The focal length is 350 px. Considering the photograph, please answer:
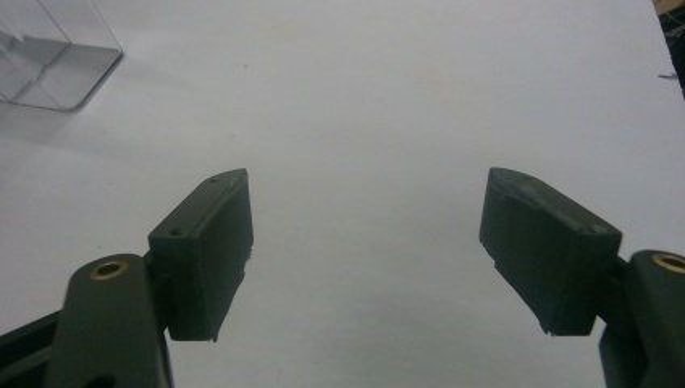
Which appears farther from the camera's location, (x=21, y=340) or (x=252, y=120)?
(x=252, y=120)

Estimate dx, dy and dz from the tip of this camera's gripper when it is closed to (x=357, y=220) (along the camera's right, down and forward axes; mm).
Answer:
(-1, 6, 53)

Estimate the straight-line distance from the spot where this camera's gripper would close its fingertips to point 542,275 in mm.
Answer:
51

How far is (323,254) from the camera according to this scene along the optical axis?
0.515 ft

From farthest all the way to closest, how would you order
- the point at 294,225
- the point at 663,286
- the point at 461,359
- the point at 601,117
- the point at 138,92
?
the point at 138,92, the point at 601,117, the point at 294,225, the point at 461,359, the point at 663,286

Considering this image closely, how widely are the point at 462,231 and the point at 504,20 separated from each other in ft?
0.56

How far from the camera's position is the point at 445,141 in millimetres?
188

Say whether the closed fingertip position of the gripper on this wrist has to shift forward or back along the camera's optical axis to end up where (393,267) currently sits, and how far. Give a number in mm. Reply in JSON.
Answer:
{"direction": "forward", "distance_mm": 40}

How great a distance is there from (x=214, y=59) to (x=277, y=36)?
45 mm

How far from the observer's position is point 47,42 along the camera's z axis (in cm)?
19.2

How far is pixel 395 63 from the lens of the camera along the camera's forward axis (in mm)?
222

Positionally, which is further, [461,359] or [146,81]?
[146,81]

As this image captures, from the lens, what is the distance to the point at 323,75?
0.716 feet

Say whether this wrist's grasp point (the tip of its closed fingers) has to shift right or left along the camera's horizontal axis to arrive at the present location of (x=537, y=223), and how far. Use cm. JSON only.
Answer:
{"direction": "right", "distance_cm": 3.4}

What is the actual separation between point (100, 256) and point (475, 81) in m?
0.22

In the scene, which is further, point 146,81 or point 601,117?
point 146,81

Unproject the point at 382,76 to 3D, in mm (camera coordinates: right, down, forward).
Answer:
(25, -72, 216)

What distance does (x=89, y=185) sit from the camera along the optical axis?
18.0 cm

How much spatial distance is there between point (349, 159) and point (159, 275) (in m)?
0.12

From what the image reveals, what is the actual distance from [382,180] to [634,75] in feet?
0.56

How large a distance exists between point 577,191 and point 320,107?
14.0cm

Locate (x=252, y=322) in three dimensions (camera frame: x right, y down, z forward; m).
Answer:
(-0.036, 0.052, 0.142)

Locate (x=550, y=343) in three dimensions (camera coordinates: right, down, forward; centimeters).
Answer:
(8.1, 5.8, 13.5)

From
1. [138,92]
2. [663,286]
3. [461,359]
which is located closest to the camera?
[663,286]

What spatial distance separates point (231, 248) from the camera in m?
0.09

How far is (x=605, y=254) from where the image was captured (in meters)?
0.07

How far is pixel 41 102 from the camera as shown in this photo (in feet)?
0.67
